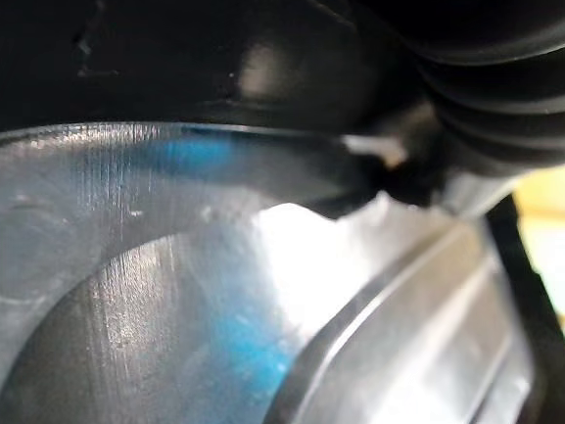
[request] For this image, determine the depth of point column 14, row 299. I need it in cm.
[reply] about 8.9 centimeters
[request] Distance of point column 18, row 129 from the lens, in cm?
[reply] about 9.3 centimeters
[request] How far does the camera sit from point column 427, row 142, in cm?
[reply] about 15.0 centimeters
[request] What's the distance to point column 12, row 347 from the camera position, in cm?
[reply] about 8.8 centimeters
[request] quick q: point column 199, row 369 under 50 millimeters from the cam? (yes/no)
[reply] no
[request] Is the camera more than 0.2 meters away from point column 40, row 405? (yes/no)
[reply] no
